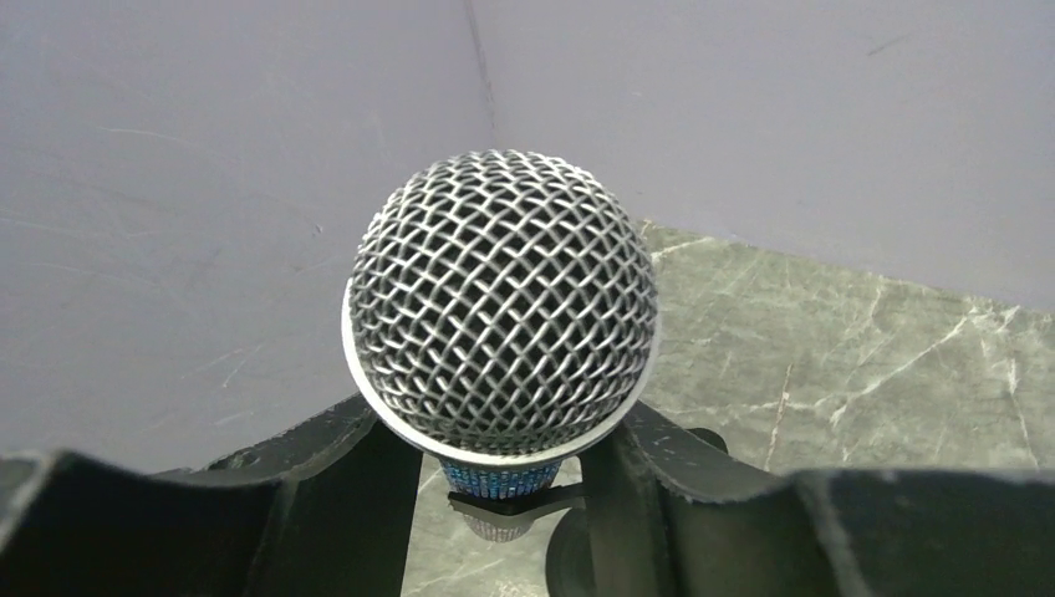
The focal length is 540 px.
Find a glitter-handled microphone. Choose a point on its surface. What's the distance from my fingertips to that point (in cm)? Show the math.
Where the fingertips would meet: pixel (504, 365), depth ≈ 14.9 cm
Glitter-handled microphone: pixel (499, 316), depth ≈ 7.9 cm
Ahead = object depth − fingertip depth = 7.9 − 14.9 = -7.0 cm
Right of the fingertips ≈ 0.2 cm
Down from the fingertips ≈ -1.5 cm
Straight-line distance = √(ahead² + right² + down²) = √((-7.0)² + 0.2² + (-1.5)²) = 7.2 cm
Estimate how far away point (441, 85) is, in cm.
44.4
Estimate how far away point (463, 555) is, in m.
0.425
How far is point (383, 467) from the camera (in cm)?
9.4
